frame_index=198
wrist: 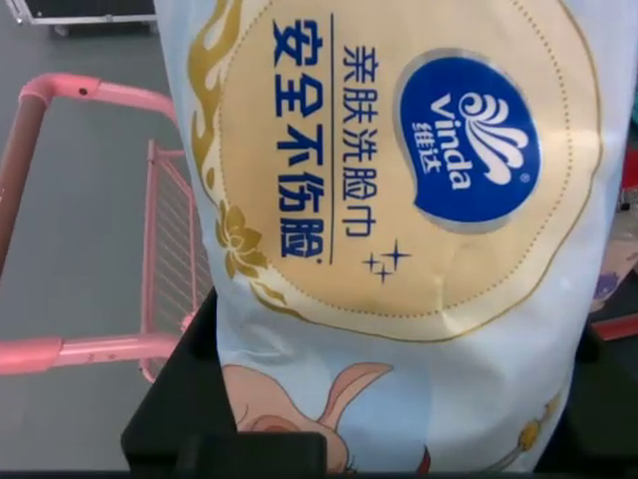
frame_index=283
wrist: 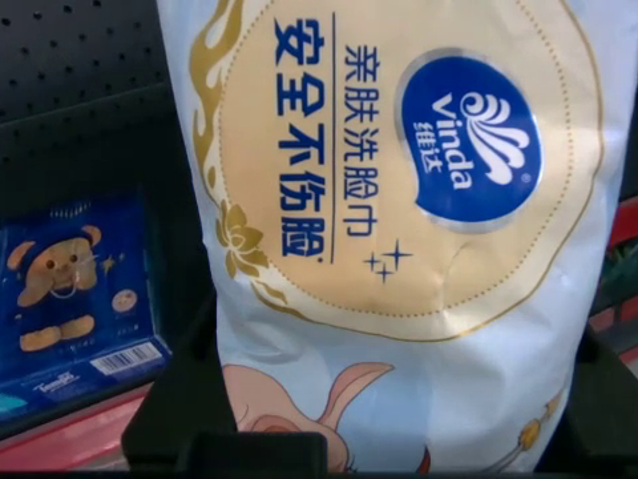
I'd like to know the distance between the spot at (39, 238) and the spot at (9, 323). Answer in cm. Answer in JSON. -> {"answer_cm": 7.1}
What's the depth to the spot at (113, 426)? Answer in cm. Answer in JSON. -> {"answer_cm": 33.6}
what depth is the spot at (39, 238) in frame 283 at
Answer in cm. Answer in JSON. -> {"answer_cm": 35.0}
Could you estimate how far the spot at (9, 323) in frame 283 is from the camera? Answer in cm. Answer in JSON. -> {"answer_cm": 30.9}
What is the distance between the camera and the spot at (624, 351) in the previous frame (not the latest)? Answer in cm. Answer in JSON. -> {"answer_cm": 113.5}
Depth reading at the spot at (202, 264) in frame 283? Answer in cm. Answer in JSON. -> {"answer_cm": 40.3}
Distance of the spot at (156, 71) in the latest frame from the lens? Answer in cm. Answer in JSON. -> {"answer_cm": 47.4}
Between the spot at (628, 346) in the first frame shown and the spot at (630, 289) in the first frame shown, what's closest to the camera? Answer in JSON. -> {"answer": "spot at (630, 289) in the first frame shown"}
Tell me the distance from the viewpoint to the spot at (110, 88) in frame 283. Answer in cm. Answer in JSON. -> {"answer_cm": 47.6}
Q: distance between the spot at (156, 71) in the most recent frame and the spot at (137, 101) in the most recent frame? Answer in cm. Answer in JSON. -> {"answer_cm": 4.2}
